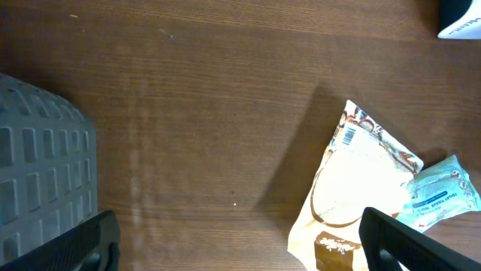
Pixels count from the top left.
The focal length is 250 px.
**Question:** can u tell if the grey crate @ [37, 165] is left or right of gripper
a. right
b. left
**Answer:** b

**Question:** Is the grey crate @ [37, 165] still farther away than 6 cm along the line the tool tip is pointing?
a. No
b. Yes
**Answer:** b

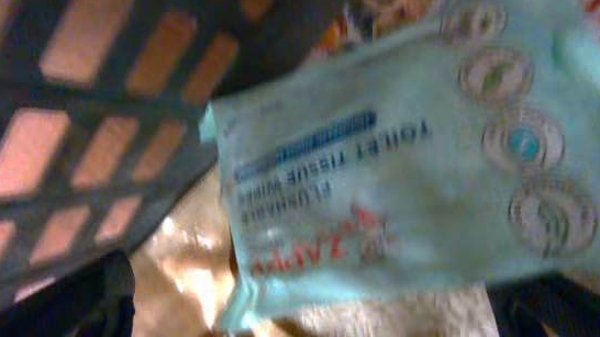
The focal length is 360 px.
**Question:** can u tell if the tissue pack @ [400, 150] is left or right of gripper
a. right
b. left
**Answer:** a

